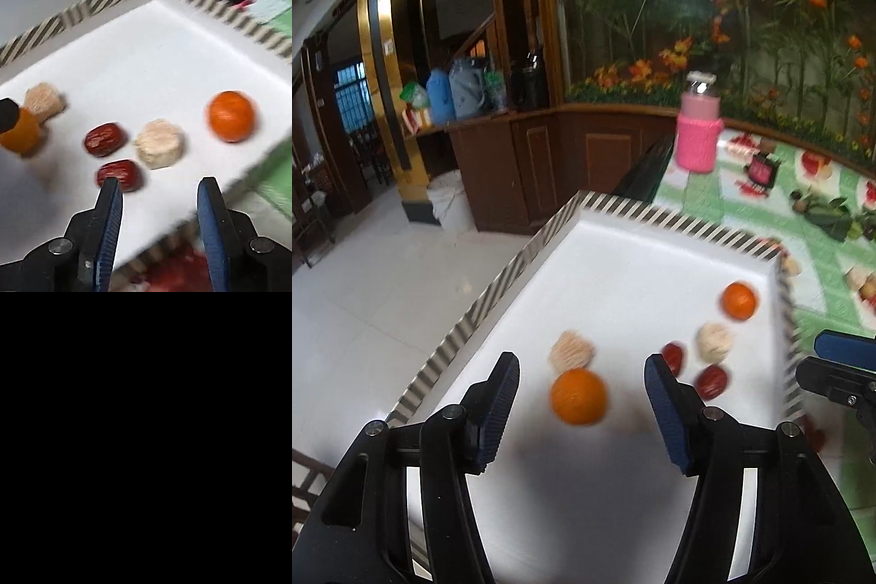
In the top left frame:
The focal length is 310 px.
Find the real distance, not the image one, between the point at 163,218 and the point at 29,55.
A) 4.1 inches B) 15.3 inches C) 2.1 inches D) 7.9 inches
D
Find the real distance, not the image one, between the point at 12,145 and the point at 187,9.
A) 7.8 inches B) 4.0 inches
A
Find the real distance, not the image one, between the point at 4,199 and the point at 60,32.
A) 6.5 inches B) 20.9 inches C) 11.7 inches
A
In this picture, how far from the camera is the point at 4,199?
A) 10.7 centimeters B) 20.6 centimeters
B
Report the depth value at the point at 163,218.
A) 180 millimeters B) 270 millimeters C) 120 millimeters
A
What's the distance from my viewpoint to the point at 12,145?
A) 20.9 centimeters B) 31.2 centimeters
A
